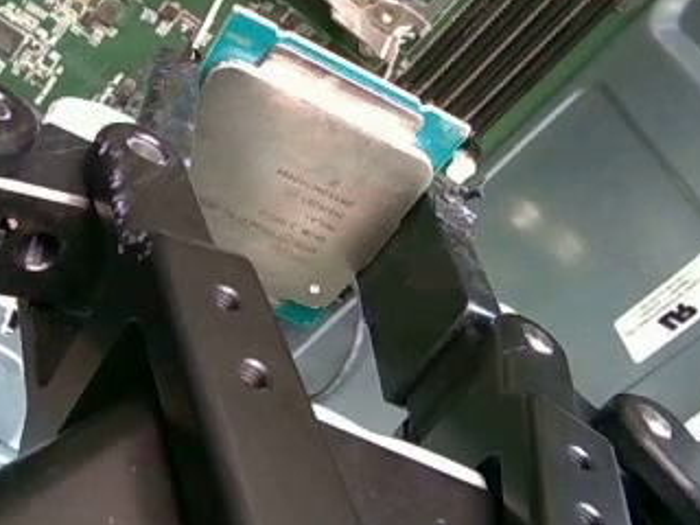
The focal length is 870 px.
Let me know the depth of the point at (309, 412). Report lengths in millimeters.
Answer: about 79 millimeters
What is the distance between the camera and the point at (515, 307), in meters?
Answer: about 0.274 meters
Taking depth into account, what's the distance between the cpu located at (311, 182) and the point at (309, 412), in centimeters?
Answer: about 7.0 centimeters
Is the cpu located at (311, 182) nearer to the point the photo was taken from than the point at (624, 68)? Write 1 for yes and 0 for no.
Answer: 1
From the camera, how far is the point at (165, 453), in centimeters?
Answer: about 7.5 centimeters
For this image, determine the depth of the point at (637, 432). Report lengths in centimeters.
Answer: about 11.4 centimeters
